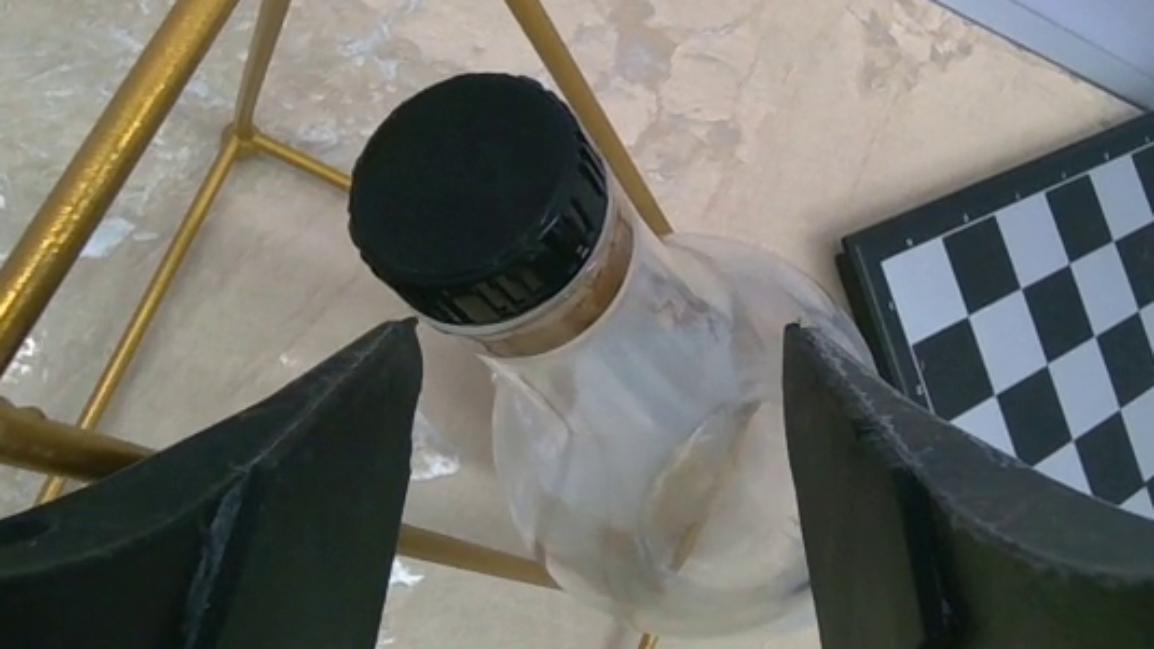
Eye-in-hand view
width (the cap):
27 millimeters.
sensor-to-cap distance:
100 millimeters.
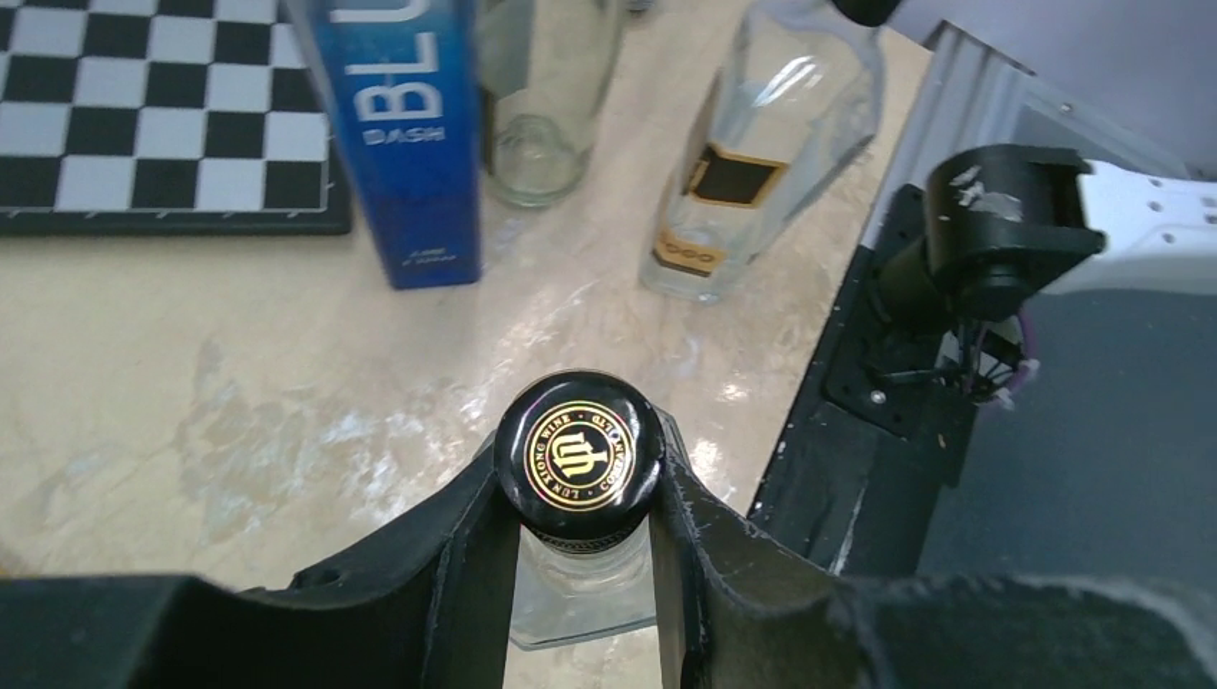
sensor-to-cap at pixel 580,434 distance:
112 millimeters.
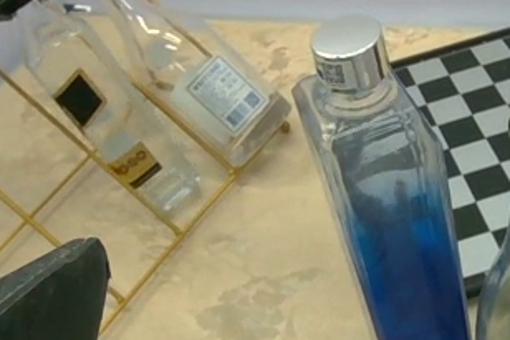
sensor-to-silver cap at pixel 345,43 distance:
327 millimeters.
